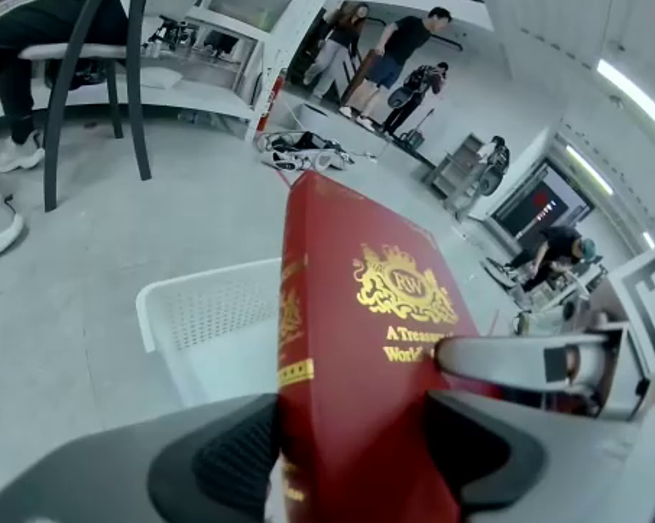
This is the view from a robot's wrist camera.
[INFO] the white basket at 208,328 ↔ the red book at 353,424 distance: 0.369 metres
[INFO] the red book at 353,424 camera depth: 0.087 metres
[INFO] viewer distance to the white basket at 208,328: 0.371 metres
[INFO] camera range to the surface at 450,150: 3.522 metres
[INFO] the surface at 433,181 distance to camera: 3.741 metres
[INFO] the surface at 271,327 depth value: 0.491 metres
